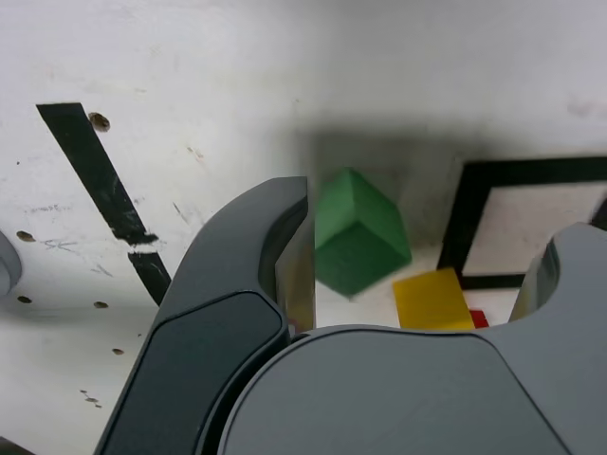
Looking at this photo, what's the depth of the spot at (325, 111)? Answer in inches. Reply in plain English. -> Around 6.3 in.
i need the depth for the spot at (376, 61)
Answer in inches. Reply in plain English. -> About 5.7 in.
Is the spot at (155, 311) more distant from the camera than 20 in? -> no
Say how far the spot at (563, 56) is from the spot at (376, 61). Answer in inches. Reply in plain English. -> About 2.9 in apart.
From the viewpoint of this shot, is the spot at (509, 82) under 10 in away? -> yes
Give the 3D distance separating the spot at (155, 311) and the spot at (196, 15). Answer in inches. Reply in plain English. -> Straight line: 8.1 in.
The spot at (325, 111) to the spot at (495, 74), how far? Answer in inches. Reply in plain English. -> I get 2.7 in.
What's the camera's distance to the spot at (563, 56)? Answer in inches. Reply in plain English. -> Depth: 5.6 in.
